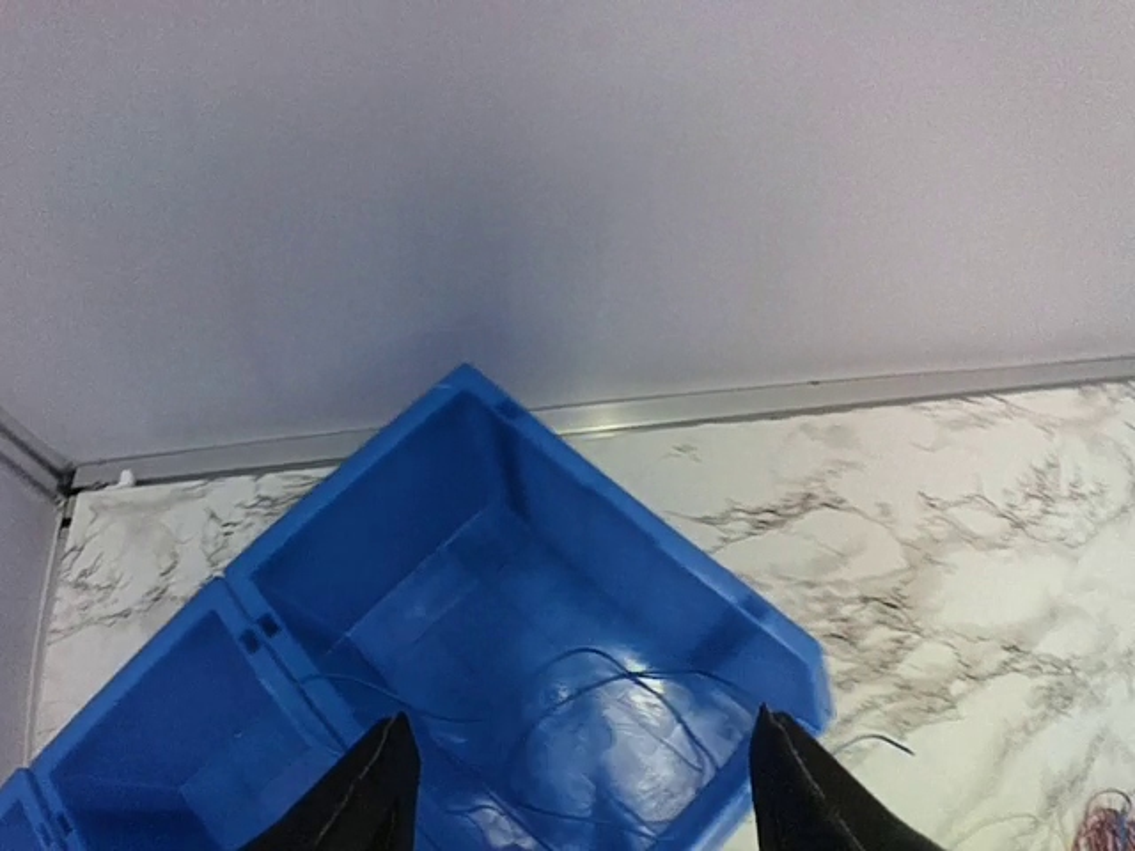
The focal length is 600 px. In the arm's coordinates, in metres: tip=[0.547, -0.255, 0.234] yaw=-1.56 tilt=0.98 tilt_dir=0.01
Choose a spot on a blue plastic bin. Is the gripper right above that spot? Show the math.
Blue plastic bin: pixel (470, 584)
Spot straight below the gripper: (589, 762)
Error right in the image ≈ -0.066 m
Error up in the image ≈ 0.101 m
Image right, in the arm's axes = (cos(yaw), sin(yaw)) = (cos(-1.56), sin(-1.56)) = (0.011, -1.000)
Image up, in the arm's axes = (-sin(yaw), cos(yaw)) = (1.000, 0.011)
Move = error right × image right + error up × image up = -0.066 × (0.011, -1.000) + 0.101 × (1.000, 0.011) = (0.100, 0.067) m
Goal = tip + move = (0.547, -0.255) + (0.100, 0.067) = (0.647, -0.188) m
Length of the move = √(0.100² + 0.067²) = 0.120 m
Lined up (within 0.02 m)? 0.120 ≥ 0.02, so no
